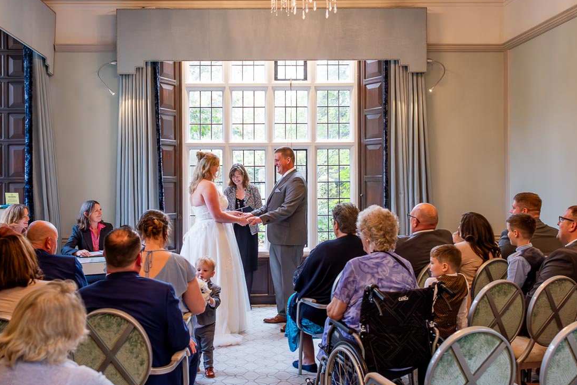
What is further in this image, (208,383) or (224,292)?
(224,292)

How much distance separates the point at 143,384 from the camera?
238 cm

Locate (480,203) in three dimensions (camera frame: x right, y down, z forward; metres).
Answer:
(2.28, 0.13, 6.91)

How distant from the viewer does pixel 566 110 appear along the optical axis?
5527 mm

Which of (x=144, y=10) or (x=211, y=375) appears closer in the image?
(x=211, y=375)

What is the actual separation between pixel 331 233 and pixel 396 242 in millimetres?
4320

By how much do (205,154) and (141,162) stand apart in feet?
4.85

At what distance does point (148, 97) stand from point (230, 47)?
1.09 meters

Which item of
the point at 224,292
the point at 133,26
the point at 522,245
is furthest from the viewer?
the point at 133,26

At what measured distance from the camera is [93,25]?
21.6ft

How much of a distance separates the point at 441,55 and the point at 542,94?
4.35 feet

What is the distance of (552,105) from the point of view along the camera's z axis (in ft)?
19.0

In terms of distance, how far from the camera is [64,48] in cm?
656

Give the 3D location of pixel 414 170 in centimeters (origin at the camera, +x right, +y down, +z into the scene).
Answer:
(143, -25, 659)

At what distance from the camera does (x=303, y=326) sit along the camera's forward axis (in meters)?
3.90

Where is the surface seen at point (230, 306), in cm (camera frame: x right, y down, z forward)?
(-53, 105, 528)

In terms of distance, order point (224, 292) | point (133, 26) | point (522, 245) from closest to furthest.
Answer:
1. point (522, 245)
2. point (224, 292)
3. point (133, 26)

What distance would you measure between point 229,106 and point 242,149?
558mm

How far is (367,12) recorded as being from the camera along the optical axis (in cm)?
657

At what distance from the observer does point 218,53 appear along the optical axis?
6527mm

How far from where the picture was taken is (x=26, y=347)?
1.48 m

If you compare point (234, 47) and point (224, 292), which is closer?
point (224, 292)

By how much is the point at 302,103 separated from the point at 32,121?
10.4 ft
